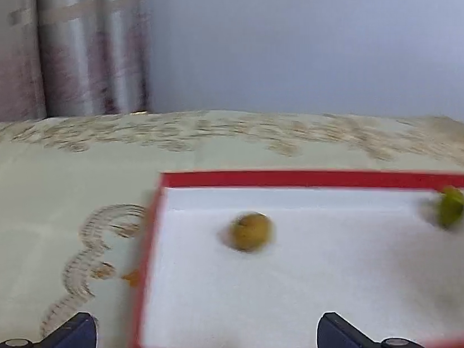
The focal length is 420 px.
Operator: Tell me the width of the small yellow-brown fruit at (253,229) in the real world. Use cm.
Robot: 3.1 cm
